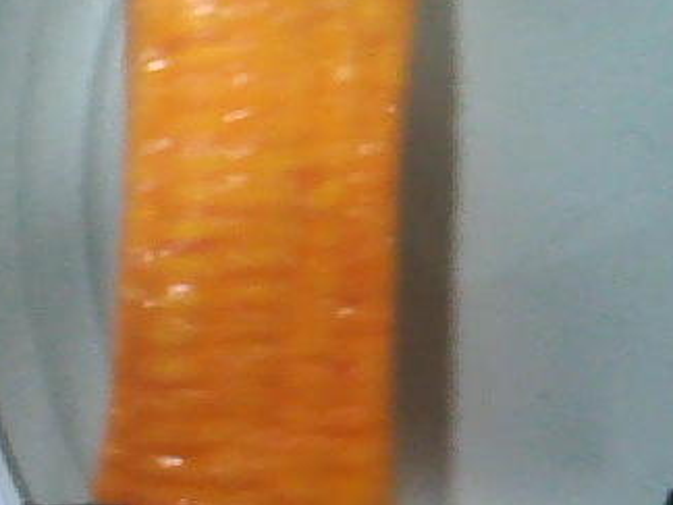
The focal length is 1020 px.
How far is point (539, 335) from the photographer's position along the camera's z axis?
154mm

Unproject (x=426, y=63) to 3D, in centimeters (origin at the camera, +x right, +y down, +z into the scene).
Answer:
(1.4, -2.9, 16.0)

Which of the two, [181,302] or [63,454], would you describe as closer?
[181,302]

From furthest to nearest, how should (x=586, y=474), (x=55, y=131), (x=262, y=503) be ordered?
(x=55, y=131) > (x=586, y=474) > (x=262, y=503)

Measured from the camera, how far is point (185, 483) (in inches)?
5.10

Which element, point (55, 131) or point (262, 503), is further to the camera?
point (55, 131)

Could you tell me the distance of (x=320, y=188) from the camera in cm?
12.9

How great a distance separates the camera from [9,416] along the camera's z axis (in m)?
0.17

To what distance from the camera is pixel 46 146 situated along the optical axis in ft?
0.58

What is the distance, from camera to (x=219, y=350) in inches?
5.09

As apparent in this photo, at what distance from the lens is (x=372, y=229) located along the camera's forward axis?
0.13m

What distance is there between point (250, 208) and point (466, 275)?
0.04 metres

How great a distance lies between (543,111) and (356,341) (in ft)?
0.16

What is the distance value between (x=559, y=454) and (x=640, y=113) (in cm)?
5.2

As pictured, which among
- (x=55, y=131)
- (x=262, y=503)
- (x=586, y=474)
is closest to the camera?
(x=262, y=503)

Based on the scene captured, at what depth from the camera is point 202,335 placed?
0.426 feet

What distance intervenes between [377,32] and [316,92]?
1.1 centimetres

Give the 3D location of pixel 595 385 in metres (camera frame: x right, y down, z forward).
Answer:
(0.039, 0.020, 0.151)

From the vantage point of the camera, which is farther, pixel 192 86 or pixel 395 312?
pixel 395 312

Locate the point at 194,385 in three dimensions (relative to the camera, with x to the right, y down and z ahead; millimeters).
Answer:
(-18, 17, 130)

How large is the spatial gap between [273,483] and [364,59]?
0.178 feet

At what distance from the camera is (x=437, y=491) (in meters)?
0.16

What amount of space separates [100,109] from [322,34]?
0.201ft
